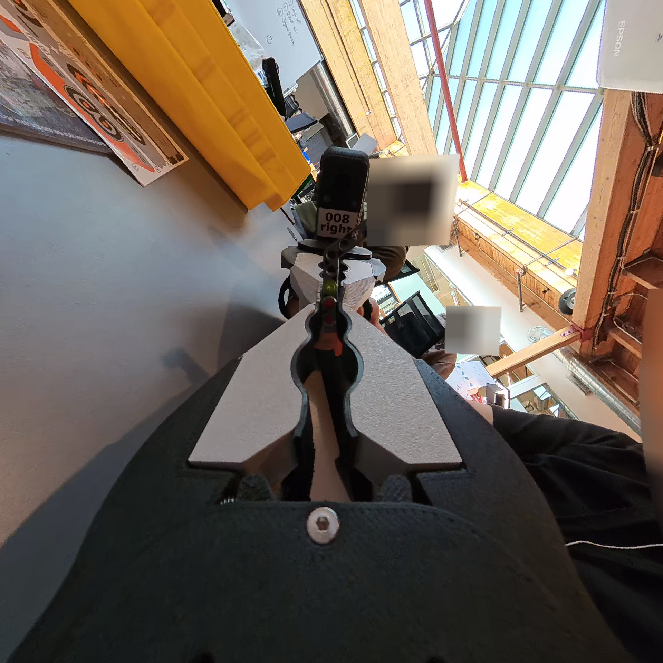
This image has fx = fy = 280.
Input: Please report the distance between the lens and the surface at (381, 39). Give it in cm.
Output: Depth: 486.8 centimetres.
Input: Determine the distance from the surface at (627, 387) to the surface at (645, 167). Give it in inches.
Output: Approximately 120.5 inches.
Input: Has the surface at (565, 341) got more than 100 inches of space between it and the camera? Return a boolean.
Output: true
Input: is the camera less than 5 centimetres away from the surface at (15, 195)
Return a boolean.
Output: false
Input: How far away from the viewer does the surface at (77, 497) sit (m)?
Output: Estimated at 0.080 metres.
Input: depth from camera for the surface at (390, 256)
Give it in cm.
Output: Close to 142.4 centimetres.
